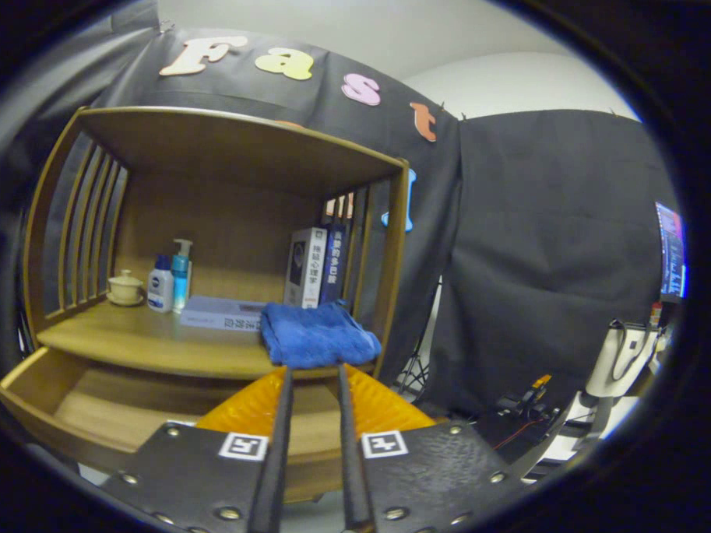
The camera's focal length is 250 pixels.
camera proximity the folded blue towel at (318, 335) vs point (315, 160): The folded blue towel at (318, 335).
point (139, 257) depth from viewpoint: 45 cm.
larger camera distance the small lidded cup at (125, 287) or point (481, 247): Point (481, 247).
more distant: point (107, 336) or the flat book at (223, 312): The flat book at (223, 312).
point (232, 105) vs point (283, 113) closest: Point (232, 105).
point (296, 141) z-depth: 34 cm.
